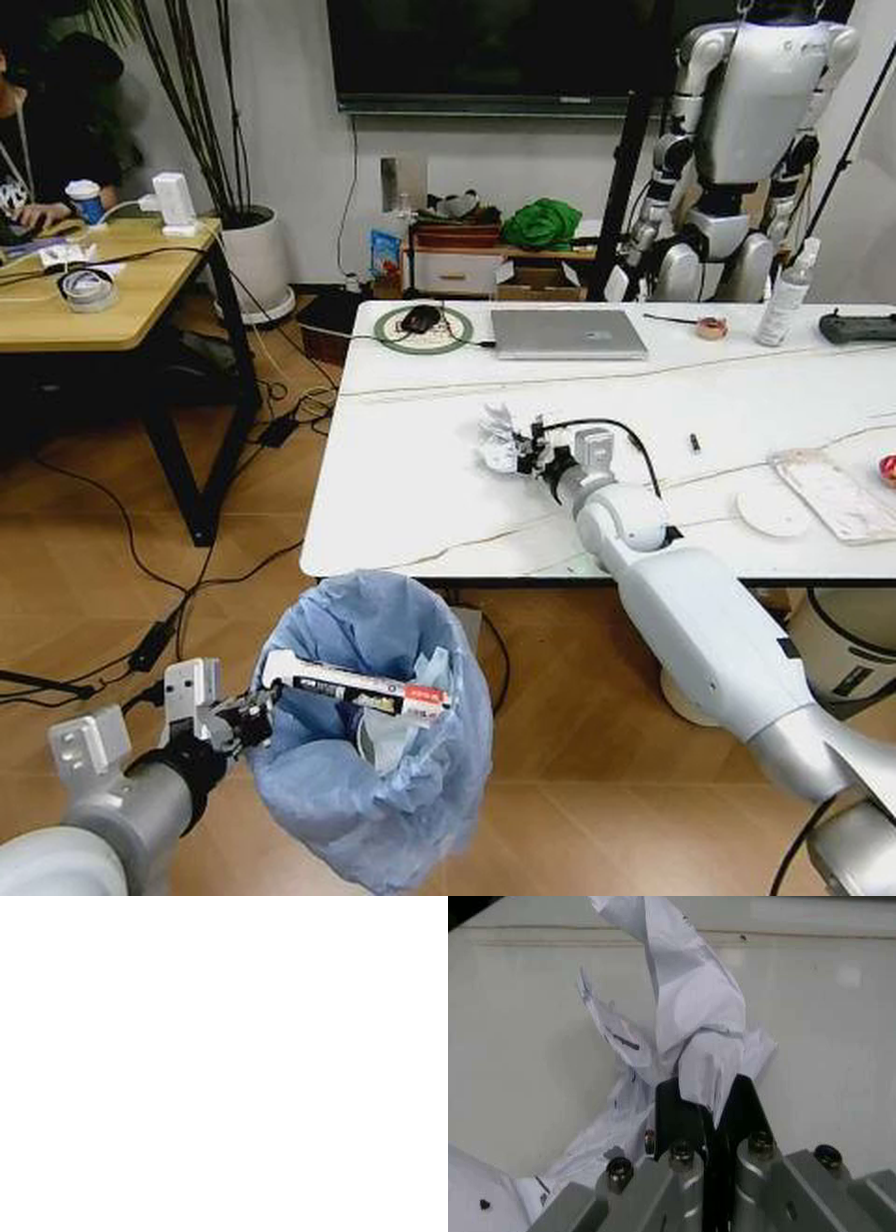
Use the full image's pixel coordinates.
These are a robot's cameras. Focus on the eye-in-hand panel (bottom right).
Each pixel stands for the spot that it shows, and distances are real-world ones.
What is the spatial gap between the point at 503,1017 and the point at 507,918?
17.6 cm

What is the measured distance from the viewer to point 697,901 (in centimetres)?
34.6

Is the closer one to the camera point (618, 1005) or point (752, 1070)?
point (752, 1070)

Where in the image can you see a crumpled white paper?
[686,1017]

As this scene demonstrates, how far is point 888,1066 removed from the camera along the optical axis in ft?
0.572

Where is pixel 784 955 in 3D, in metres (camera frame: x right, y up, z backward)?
(0.095, 0.068, -0.259)

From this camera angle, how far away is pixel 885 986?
224mm

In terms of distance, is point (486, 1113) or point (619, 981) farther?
point (619, 981)

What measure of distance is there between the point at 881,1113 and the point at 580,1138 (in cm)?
14.9

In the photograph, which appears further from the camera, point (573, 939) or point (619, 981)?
point (573, 939)

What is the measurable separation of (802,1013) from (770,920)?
123 mm

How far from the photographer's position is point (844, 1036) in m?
0.192

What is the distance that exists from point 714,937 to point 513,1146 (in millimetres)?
218

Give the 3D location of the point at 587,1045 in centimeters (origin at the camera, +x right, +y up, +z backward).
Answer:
(-5.5, 0.9, -20.0)

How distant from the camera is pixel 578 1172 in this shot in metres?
0.131

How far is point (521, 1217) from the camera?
12.0 centimetres

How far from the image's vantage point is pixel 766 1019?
0.208m

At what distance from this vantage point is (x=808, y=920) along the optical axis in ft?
0.984
